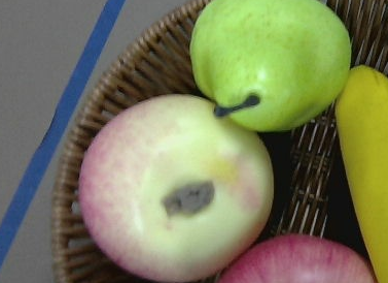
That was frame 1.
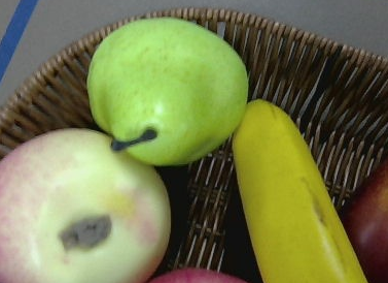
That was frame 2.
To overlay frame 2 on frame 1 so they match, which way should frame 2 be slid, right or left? right
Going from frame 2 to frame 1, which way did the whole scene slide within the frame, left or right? right
